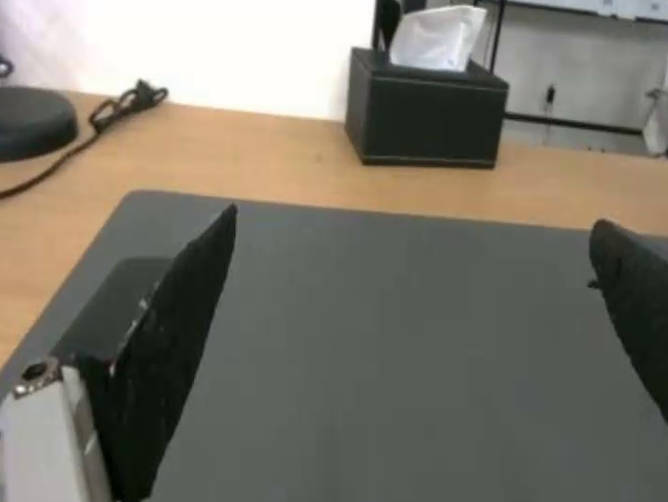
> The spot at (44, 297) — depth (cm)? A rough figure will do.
Close to 36 cm.
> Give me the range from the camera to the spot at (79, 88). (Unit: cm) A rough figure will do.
Around 72 cm.
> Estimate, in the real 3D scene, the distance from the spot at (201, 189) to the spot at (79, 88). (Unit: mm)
I get 333 mm.
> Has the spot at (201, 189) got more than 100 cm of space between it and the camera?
Nope
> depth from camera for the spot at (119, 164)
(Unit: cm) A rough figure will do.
Approximately 54 cm.
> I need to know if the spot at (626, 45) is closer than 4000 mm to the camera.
Yep
